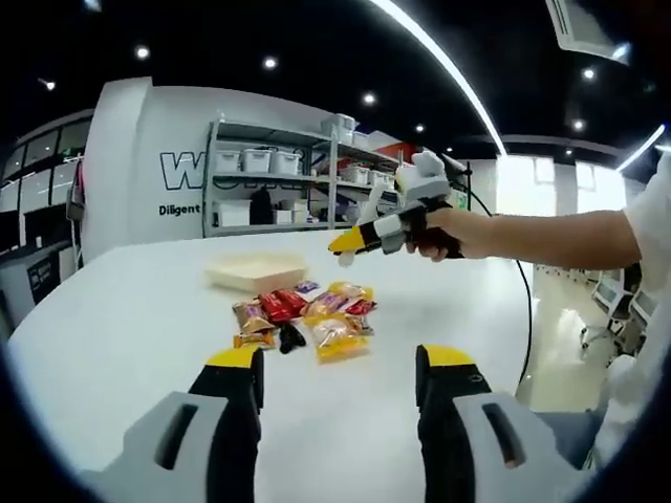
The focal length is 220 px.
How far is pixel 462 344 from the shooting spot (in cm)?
21.2

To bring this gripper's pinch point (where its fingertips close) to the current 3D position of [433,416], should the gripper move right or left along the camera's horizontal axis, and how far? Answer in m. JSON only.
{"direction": "right", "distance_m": 0.039}

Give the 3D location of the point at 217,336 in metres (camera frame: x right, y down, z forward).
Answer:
(-0.140, 0.098, 0.212)

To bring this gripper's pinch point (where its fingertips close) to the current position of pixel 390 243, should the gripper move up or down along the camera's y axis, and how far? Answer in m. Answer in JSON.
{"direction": "up", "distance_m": 0.061}

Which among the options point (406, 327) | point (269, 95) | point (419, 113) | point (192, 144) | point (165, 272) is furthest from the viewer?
point (419, 113)

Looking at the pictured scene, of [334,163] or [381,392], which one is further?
[334,163]

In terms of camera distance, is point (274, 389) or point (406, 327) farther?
point (406, 327)

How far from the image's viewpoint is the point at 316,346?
214 millimetres

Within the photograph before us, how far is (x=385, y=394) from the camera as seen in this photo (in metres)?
0.150

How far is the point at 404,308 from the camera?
1.043 feet

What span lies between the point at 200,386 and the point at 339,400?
0.380 ft

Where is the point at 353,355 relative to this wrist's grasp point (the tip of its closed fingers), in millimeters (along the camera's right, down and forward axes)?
(17, 54, 80)

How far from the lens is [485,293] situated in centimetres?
36.1

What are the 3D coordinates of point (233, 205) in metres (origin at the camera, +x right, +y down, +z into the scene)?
(-1.137, -0.487, 2.138)

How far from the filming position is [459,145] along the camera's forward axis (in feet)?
14.342

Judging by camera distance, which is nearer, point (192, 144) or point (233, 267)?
point (233, 267)

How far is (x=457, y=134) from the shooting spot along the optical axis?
3987mm

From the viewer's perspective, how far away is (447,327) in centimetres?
25.3

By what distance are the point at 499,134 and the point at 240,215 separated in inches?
183.87

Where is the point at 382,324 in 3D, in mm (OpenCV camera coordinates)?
(54, 93, 270)

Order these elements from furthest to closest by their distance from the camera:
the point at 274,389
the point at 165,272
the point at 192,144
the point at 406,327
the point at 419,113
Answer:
the point at 419,113, the point at 192,144, the point at 165,272, the point at 406,327, the point at 274,389

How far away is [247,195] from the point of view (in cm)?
264.6

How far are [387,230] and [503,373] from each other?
8.51 inches

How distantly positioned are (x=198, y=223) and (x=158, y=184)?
723mm

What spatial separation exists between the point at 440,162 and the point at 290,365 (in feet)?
1.032

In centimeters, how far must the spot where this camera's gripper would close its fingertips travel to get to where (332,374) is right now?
7.8

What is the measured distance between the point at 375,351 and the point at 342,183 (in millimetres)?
2716
